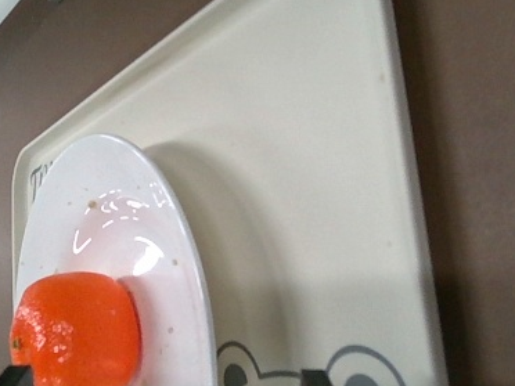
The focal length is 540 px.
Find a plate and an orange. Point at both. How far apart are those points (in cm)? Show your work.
Plate: at (112, 206), depth ≈ 25.9 cm
Orange: at (76, 341), depth ≈ 23.6 cm
Gap across the image ≈ 6.0 cm
Depth gap = 25.9 − 23.6 = 2.3 cm
Straight-line distance = √(gap across the image² + depth gap²) = √(6.0² + 2.3²) = 6.4 cm
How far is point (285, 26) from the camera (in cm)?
22.5
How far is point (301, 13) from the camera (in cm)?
21.8
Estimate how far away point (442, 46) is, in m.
0.171
